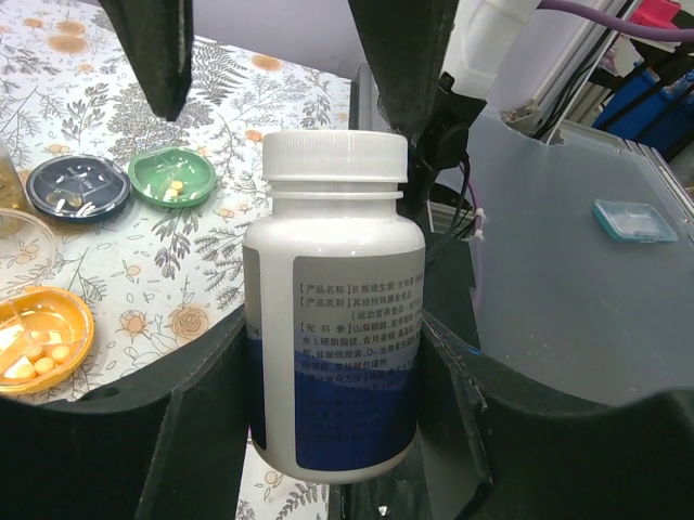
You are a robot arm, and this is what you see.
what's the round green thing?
a small dish with yellowish pills in it
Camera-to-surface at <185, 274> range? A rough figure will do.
~343 mm.
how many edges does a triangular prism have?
A triangular prism has nine edges.
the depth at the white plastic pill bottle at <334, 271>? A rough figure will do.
~96 mm.
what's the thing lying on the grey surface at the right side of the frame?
a small clear and teal plastic case
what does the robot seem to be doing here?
gripping and holding up a pill bottle
